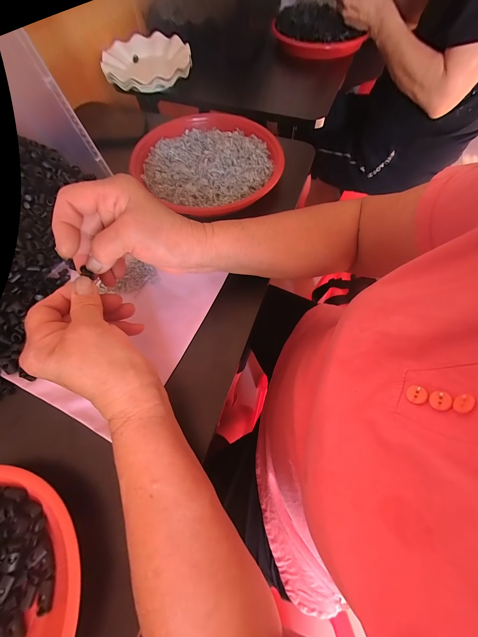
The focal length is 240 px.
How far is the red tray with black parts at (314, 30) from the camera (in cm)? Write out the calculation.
Opposite edges: (272, 33), (367, 33)
Actual size ~ 22.5 cm
Size in the image = 367 - 272 = 95 px
Depth = focal length * actual size / size in the image = 240 * 22.5 / 95 = 56.8 cm
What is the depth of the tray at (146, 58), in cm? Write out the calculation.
Opposite edges: (101, 68), (191, 57)
Actual size ~ 19.5 cm
Size in the image = sqrt((191 - 101)**2 + (68 - 57)**2) = 91 px
Depth = focal length * actual size / size in the image = 240 * 19.5 / 91 = 51.4 cm
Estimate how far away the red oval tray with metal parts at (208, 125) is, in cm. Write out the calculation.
Opposite edges: (128, 165), (284, 164)
Actual size ~ 25.2 cm
Size in the image = sqrt((284 - 128)**2 + (165 - 164)**2) = 156 px
Depth = focal length * actual size / size in the image = 240 * 25.2 / 156 = 38.8 cm
